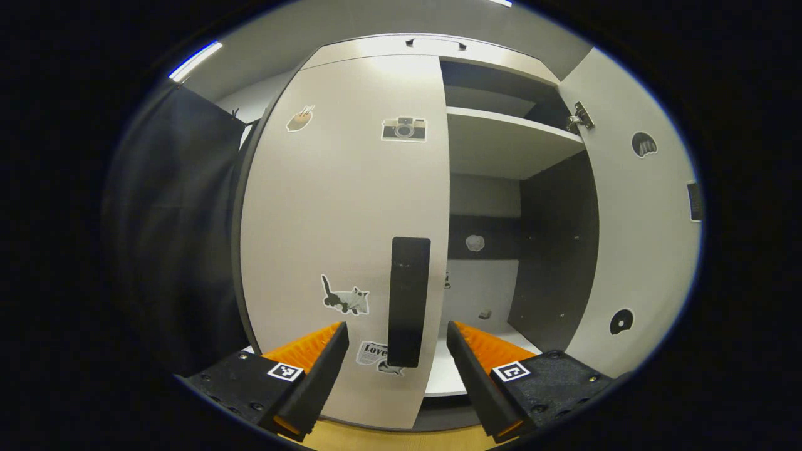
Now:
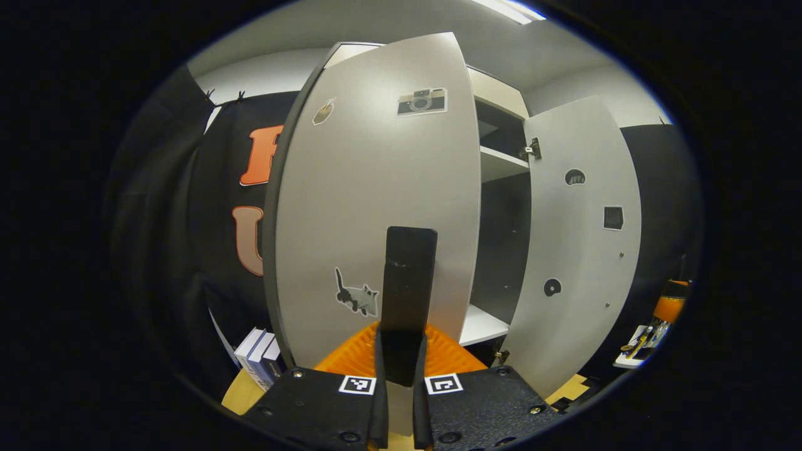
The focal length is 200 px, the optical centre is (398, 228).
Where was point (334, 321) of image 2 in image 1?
hidden
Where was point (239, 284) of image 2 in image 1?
hidden
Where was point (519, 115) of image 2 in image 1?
[550, 81]
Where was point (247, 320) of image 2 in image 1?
hidden
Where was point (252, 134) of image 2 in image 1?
hidden
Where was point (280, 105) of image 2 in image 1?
hidden
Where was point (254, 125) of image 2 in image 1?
hidden
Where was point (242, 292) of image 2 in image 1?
hidden
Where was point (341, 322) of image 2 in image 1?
hidden
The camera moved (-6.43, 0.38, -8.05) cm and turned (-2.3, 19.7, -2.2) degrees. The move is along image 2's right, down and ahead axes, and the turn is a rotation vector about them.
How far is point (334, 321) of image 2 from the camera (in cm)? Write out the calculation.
In image 1: hidden, so can't triangulate
Depth ~ 17.4 cm
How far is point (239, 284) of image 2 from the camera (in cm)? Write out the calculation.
In image 1: hidden, so can't triangulate
Depth ~ 44.5 cm
